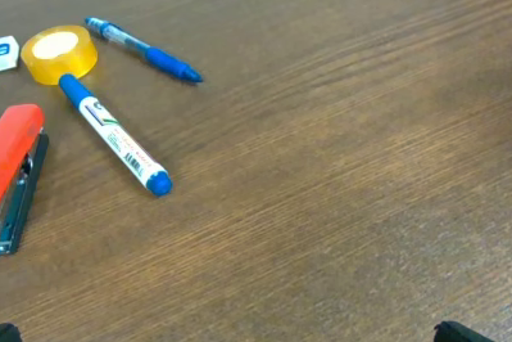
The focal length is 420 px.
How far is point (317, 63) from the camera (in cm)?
31.1
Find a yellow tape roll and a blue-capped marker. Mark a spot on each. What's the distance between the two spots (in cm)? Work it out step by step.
Yellow tape roll: pixel (59, 53), depth ≈ 32.0 cm
Blue-capped marker: pixel (148, 170), depth ≈ 25.0 cm
Gap in the image plane ≈ 12.6 cm
Depth gap = 32.0 - 25.0 = 7.0 cm
Total distance = √(gap in the image plane² + depth gap²) = √(12.6² + 7.0²) = 14.4 cm
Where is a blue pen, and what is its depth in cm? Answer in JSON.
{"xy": [108, 30], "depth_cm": 35.0}
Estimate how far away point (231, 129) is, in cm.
28.3
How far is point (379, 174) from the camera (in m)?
0.25
